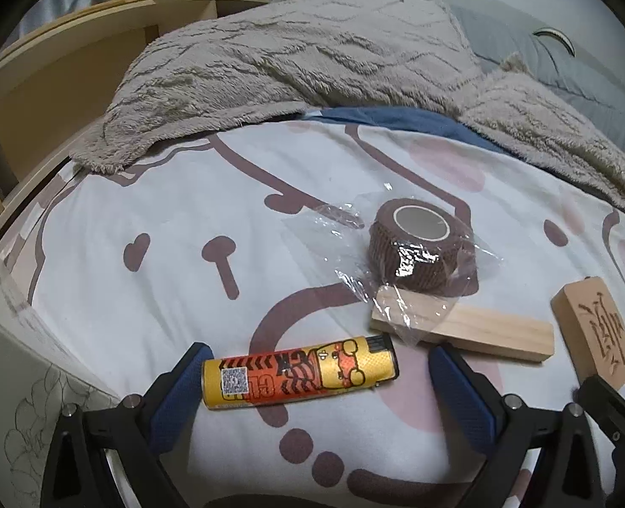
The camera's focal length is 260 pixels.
Question: Is point (137, 103) at less than 10 centimeters from the camera? Return a boolean.
Answer: False

Question: How far away from the viewer does point (373, 308) sit?
Answer: About 10.6 centimeters

Question: Work out how far point (273, 449) is from the camera's viewpoint.
Answer: About 7.4 centimeters

Question: Point (473, 434) — depth?
Answer: About 5.6 centimeters

Question: Is the distance from the camera to point (272, 489) greater than the distance to point (182, 228)? Return a boolean.
Answer: False

Question: Say the depth of point (324, 365).
Answer: About 8.9 centimeters

Question: how far is point (272, 489) from point (324, 365) in real life
Answer: About 5.2 centimeters

